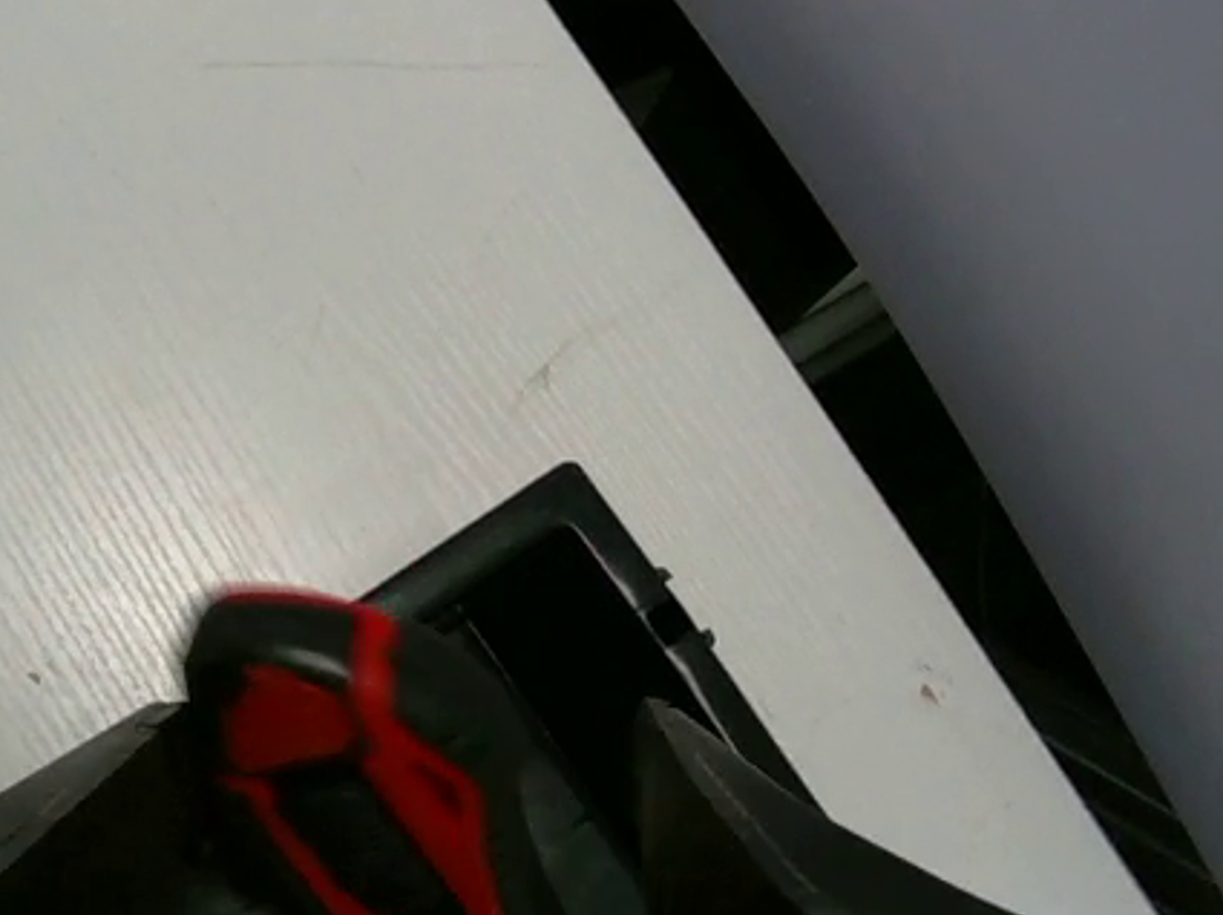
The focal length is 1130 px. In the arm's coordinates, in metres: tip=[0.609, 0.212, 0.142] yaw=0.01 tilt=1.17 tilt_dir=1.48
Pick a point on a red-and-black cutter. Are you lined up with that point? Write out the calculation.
Red-and-black cutter: pixel (372, 749)
Going straight down, the gripper lands at: (410, 734)
Gap right in the picture ≈ -0.007 m
Gap up in the picture ≈ -0.004 m
Picture right, in the arm's axes = (cos(yaw), sin(yaw)) = (cos(0.01), sin(0.01)) = (1.000, 0.010)
Picture up, in the arm's axes = (-sin(yaw), cos(yaw)) = (-0.010, 1.000)
Move = gap right × picture right + gap up × picture up = -0.007 × (1.000, 0.010) + (-0.004) × (-0.010, 1.000) = (-0.007, -0.004) m
Goal = tip + move = (0.609, 0.212) + (-0.007, -0.004) = (0.602, 0.208) m
Length of the move = √((-0.007)² + (-0.004)²) = 0.008 m
Lined up (within 0.02 m)? 0.008 < 0.02, so yes
